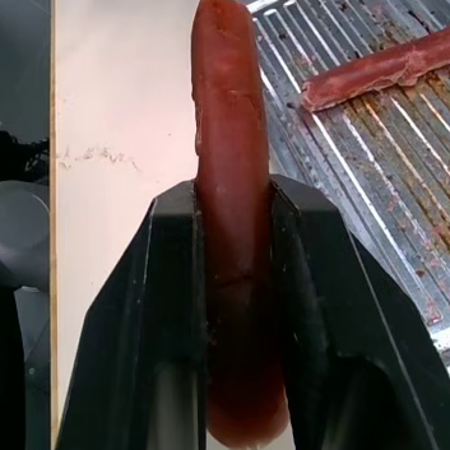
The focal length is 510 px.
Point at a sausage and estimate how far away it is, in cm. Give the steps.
Pixel: (399, 65)
Opposite edges: (388, 49), (400, 84)
Apparent span = √((400 − 388)² + (84 − 49)²) = 37 px
Actual span ≈ 1.8 cm
Depth = focal length × actual span / apparent span = 510 × 1.8 / 37 = 24.8 cm
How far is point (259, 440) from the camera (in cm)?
8.0
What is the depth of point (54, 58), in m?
0.34
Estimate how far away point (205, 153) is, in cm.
9.1
